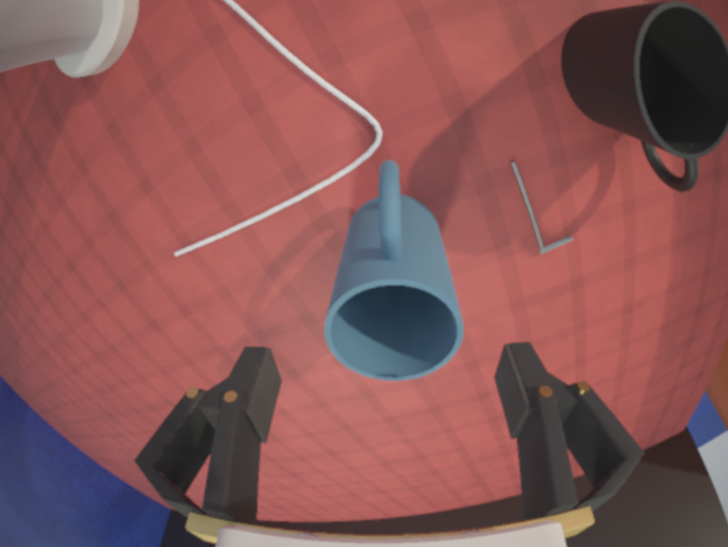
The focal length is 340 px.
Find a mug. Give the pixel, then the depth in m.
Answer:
(393, 314), 0.219 m

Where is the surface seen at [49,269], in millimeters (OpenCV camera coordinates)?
(-390, -11, 291)

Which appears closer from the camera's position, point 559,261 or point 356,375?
point 559,261

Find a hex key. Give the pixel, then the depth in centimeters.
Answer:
[532, 214], 22.0 centimeters

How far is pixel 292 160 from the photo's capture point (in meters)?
0.218

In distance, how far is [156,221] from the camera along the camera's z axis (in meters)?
0.250

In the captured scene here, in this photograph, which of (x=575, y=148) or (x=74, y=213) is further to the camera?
(x=74, y=213)

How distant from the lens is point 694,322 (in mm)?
265

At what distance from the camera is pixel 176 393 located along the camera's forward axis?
0.391 meters

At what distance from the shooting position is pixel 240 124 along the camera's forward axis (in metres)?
0.205

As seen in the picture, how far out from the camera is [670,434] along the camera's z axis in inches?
16.57

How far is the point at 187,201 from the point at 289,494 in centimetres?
59.7

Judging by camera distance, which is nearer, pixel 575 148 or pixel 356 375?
pixel 575 148

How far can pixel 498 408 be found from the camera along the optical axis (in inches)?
13.99

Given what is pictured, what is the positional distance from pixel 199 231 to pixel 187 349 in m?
0.158

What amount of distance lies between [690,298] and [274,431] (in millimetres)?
548

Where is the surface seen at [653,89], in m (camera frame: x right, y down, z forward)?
(0.204, -0.137, 0.152)

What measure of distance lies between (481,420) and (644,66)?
0.403 metres

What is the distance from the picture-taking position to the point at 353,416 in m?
0.377
